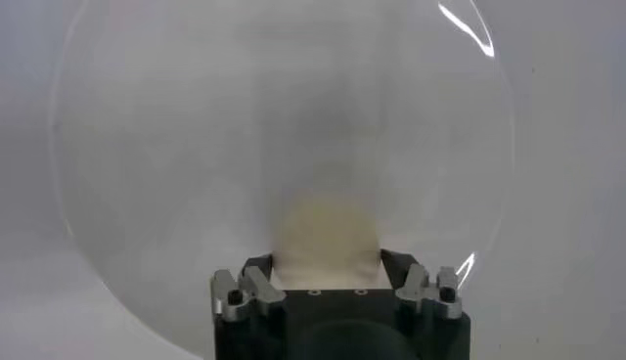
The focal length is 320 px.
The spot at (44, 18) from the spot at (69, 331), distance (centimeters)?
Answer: 20.2 centimetres
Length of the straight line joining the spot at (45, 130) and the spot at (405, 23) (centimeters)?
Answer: 25.3 centimetres
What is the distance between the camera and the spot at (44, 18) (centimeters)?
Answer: 19.7 centimetres
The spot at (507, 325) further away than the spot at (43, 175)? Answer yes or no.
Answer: Yes
